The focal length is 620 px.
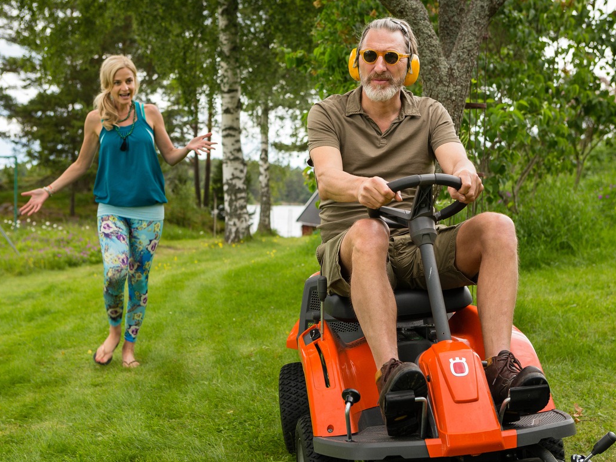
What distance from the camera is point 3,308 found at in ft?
21.6

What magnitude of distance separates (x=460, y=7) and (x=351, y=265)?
8.58ft

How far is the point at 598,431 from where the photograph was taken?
2726 millimetres

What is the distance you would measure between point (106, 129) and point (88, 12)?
6857 mm

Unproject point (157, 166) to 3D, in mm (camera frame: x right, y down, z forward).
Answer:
(-976, -418, 4028)

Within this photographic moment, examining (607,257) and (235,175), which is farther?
(235,175)

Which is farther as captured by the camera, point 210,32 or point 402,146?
point 210,32

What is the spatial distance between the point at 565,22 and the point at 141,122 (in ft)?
13.4

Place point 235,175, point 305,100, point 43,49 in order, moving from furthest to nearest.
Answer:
point 305,100
point 235,175
point 43,49

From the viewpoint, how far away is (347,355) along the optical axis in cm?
223

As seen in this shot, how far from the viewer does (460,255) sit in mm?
2213

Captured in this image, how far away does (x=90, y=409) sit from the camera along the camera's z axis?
3384mm

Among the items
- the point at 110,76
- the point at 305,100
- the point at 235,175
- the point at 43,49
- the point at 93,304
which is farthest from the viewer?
the point at 305,100

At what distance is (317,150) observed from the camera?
100.0 inches

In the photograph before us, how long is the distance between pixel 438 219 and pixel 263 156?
15801 mm

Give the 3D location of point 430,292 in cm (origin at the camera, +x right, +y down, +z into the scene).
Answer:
(40, 20, 201)

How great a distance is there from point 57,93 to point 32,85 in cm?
286

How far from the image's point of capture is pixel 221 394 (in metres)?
3.48

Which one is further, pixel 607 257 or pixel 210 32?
pixel 210 32

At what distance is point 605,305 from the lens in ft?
14.4

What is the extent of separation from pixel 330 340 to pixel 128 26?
66.0 ft

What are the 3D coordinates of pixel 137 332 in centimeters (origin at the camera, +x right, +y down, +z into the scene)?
(-113, 67, 410)

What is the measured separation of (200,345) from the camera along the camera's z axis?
454cm
